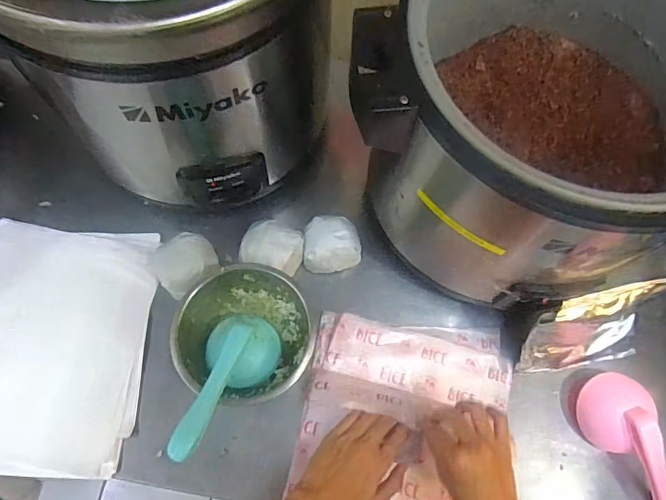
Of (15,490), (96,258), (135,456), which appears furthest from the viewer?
(15,490)

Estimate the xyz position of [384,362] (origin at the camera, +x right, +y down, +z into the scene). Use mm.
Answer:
(70, 152, 639)

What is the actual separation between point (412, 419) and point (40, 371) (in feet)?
1.608

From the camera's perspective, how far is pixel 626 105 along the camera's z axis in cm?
59.8

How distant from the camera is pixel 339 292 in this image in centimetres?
68.6

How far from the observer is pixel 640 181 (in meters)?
0.544

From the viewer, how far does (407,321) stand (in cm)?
69.0

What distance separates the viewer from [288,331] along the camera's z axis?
64.6cm

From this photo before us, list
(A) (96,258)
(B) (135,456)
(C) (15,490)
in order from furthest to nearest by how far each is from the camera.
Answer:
1. (C) (15,490)
2. (A) (96,258)
3. (B) (135,456)

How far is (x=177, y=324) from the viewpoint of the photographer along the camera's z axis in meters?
0.579

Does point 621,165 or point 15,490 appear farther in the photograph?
point 15,490

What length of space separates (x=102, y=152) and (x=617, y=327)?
0.713 meters

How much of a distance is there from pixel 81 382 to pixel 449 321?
20.00 inches

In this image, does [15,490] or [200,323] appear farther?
[15,490]

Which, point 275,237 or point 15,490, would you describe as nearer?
point 275,237

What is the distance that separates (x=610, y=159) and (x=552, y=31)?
0.183 metres

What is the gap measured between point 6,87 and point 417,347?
730 millimetres

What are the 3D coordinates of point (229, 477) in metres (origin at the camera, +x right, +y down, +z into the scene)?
(-0.130, 0.286, 0.593)

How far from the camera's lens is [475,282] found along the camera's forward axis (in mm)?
637

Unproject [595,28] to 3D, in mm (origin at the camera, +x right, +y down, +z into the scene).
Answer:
(329, -278, 593)

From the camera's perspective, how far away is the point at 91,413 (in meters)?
0.608

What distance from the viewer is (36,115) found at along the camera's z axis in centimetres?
74.8

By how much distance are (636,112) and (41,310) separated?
0.827 m
